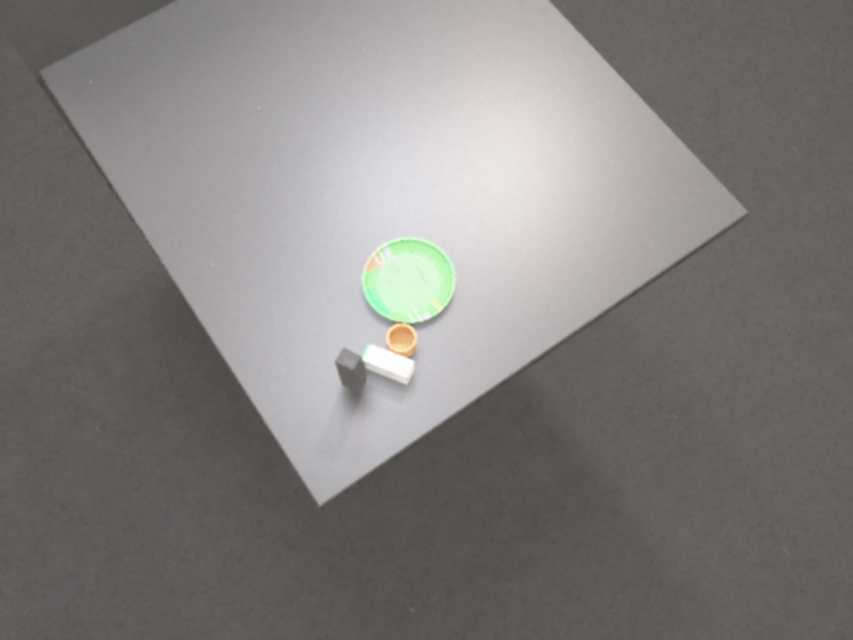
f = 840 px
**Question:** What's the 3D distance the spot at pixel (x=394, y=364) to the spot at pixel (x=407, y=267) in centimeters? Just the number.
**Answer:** 16.0

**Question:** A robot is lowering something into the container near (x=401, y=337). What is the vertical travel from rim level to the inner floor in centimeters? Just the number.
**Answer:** 2.4

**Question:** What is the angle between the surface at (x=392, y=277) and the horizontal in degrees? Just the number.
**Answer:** 0

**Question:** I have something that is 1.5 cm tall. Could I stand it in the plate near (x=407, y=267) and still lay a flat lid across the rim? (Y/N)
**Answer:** N

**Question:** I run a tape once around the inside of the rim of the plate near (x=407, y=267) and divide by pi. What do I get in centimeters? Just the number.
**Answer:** 12.4

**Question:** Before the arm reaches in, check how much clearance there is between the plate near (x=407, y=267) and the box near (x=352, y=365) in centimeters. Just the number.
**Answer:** 9.0

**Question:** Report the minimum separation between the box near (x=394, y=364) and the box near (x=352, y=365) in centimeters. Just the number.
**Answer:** 1.4

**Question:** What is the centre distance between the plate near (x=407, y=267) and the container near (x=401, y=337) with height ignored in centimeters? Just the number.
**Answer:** 9.5

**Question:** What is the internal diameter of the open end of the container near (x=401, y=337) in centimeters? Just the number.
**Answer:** 3.5

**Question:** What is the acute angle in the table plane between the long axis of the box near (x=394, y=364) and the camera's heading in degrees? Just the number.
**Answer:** 68

